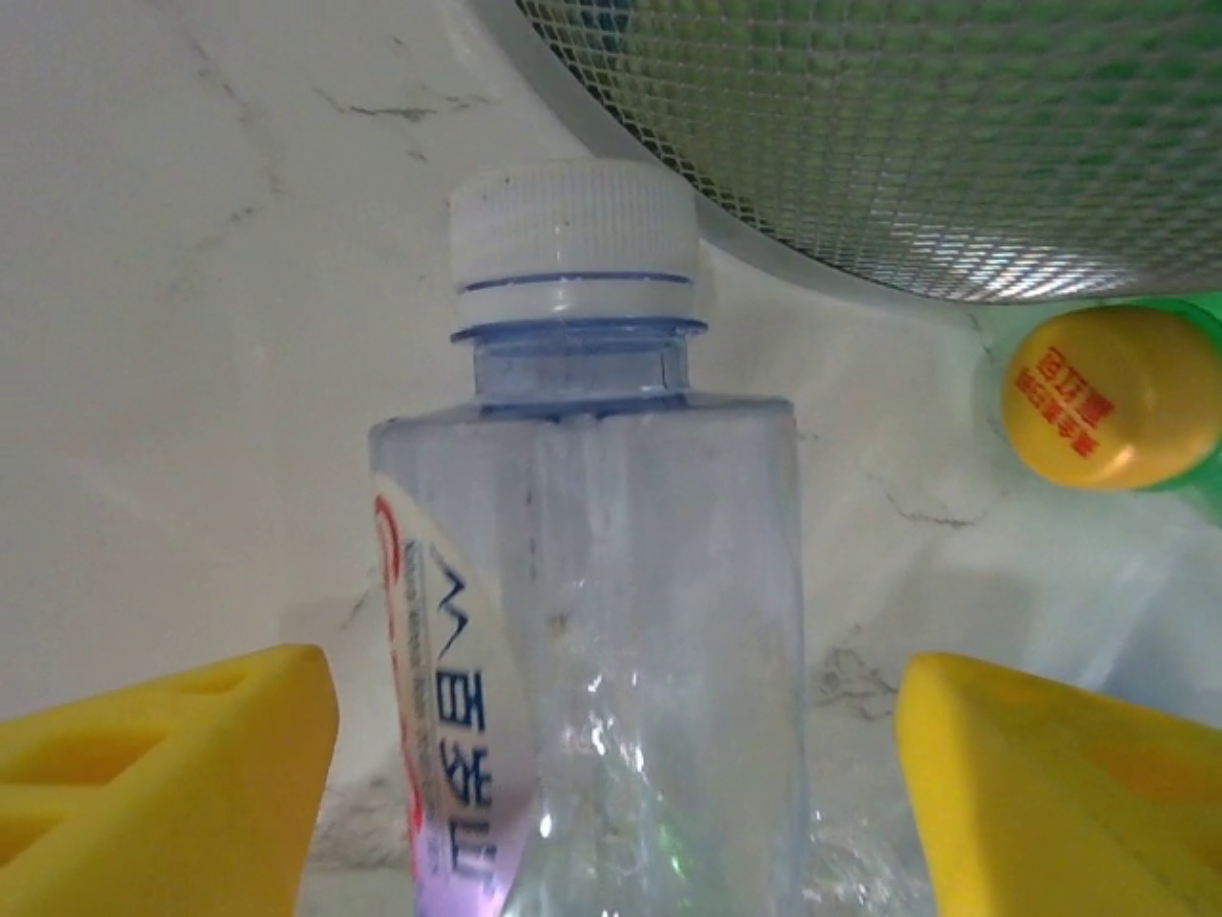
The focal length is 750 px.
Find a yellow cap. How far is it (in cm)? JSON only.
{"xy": [1110, 398], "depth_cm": 11.4}
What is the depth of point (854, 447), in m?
0.146
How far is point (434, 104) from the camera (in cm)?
11.7
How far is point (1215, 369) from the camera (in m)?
0.111
